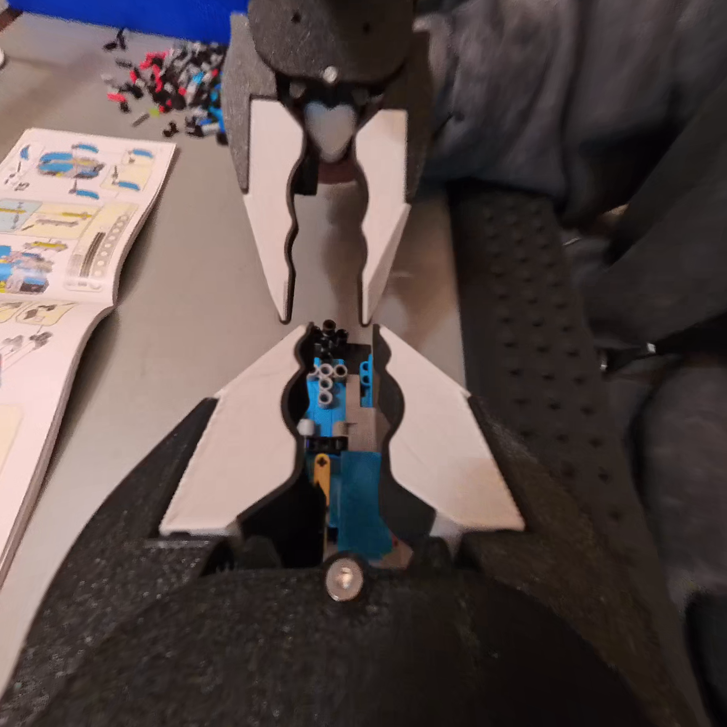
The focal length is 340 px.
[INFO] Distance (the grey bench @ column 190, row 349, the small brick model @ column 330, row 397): 11.6 centimeters
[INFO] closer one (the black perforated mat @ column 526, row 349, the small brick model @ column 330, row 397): the small brick model
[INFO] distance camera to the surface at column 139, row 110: 32.9 centimeters
